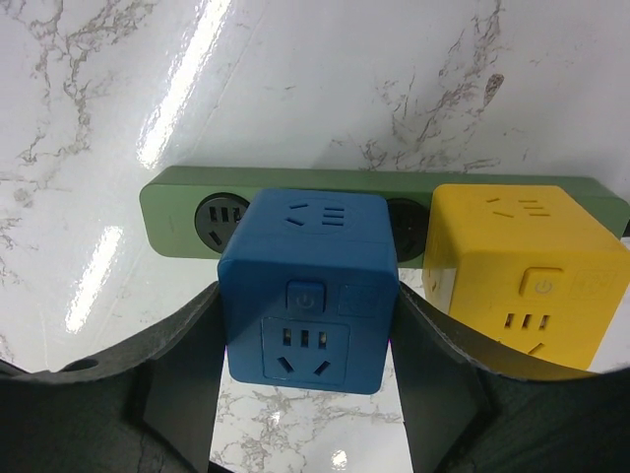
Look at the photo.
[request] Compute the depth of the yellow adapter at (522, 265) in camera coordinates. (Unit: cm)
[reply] Close to 13.3 centimetres.
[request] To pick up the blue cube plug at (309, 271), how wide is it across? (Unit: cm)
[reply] 5.8 centimetres
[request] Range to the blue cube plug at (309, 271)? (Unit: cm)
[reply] The camera is 12.3 centimetres from the blue cube plug at (309, 271).
